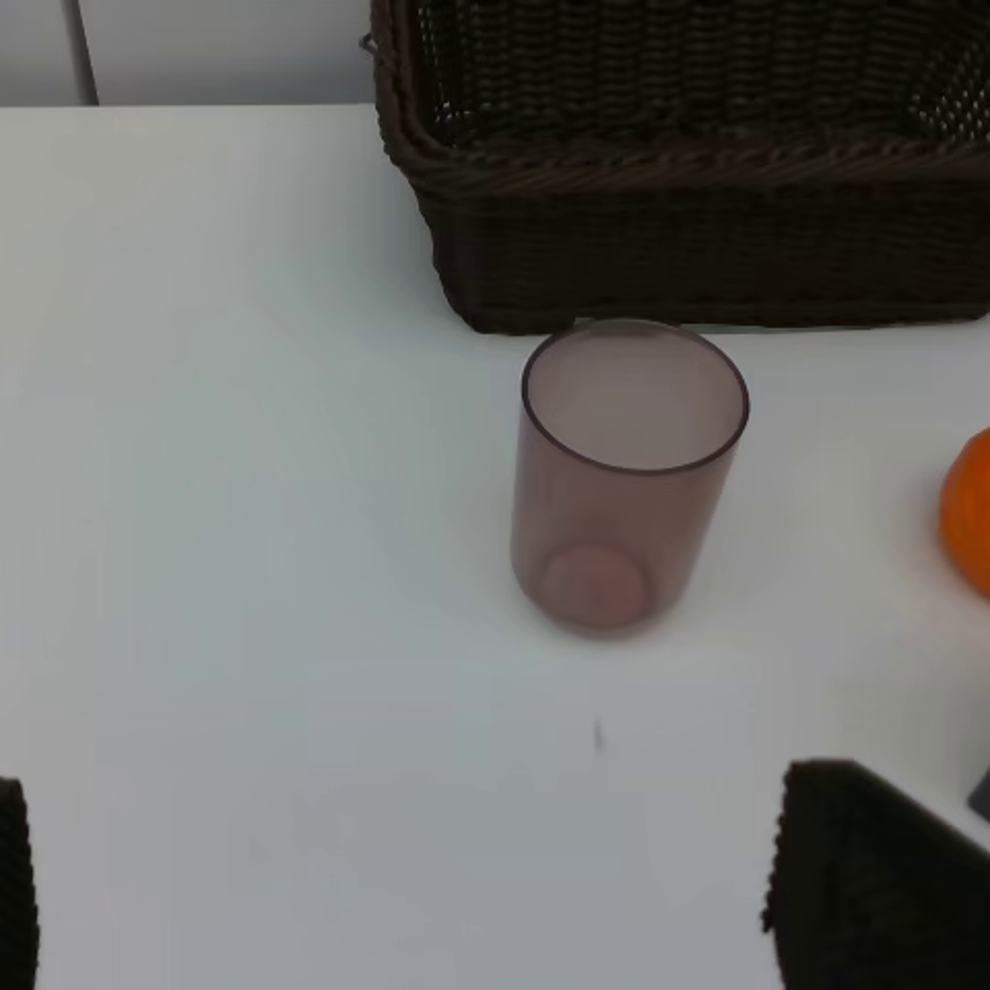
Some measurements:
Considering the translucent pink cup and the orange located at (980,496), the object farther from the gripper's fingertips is the orange.
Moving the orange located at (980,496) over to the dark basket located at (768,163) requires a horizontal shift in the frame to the left.
